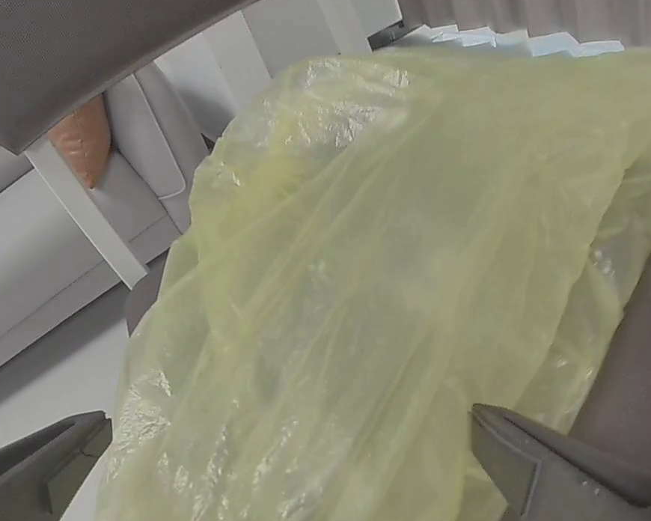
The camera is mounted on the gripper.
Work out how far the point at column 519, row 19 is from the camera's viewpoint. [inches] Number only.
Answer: 53.0
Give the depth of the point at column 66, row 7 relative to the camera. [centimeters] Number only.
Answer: 21.6
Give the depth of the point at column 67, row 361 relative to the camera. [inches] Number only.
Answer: 38.0
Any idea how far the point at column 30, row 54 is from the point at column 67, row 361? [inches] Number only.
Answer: 40.2
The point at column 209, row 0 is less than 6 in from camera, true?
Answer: No
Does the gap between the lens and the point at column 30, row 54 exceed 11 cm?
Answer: Yes
